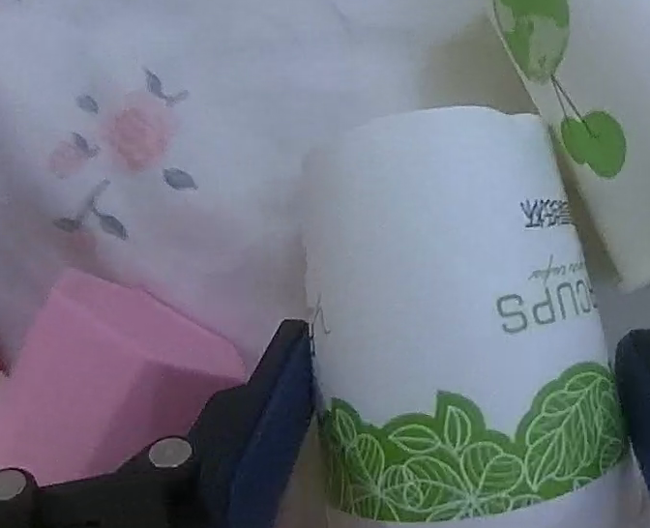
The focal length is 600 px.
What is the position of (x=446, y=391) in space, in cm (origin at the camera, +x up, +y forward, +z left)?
(-2.0, 9.1, -1.8)

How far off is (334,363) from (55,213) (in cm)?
9.7

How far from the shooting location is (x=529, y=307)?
0.302 feet

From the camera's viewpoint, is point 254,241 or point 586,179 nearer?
point 586,179

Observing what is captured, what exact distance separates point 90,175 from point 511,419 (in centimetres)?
12.4

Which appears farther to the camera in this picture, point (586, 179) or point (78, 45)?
point (78, 45)

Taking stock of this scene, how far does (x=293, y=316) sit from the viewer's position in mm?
150

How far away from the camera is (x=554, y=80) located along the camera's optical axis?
95 millimetres

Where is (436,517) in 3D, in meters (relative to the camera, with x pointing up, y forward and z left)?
(-0.041, 0.089, -0.016)

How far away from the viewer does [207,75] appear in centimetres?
14.9

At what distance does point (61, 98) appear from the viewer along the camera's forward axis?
6.07 inches

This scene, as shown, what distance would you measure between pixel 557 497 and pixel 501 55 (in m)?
0.105

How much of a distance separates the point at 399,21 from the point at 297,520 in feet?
0.434

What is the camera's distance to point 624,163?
8.6cm

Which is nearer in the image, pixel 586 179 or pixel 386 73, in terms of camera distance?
pixel 586 179

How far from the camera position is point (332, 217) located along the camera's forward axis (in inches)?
4.20

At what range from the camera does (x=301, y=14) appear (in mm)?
145
